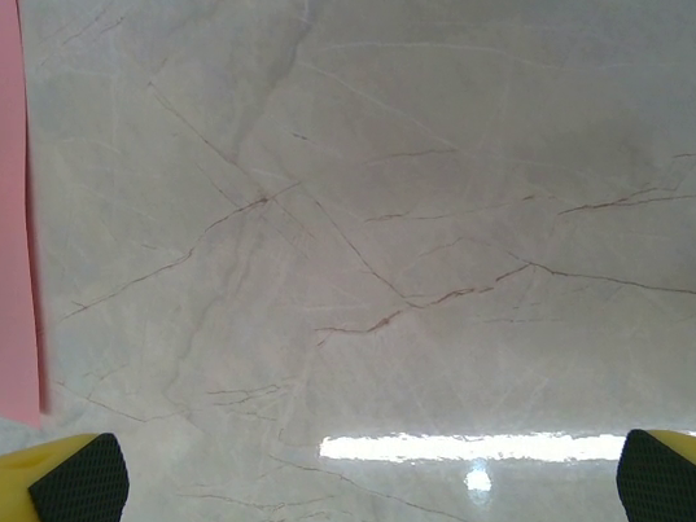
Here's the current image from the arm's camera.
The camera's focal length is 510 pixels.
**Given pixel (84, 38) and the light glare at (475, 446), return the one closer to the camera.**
light glare at (475, 446)

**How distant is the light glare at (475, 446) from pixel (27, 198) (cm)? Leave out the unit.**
19.4

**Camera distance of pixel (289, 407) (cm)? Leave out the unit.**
17.2

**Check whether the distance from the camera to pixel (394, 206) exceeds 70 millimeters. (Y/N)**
Y

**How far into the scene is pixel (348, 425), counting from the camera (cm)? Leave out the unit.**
16.4

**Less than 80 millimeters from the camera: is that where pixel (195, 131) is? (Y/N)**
N

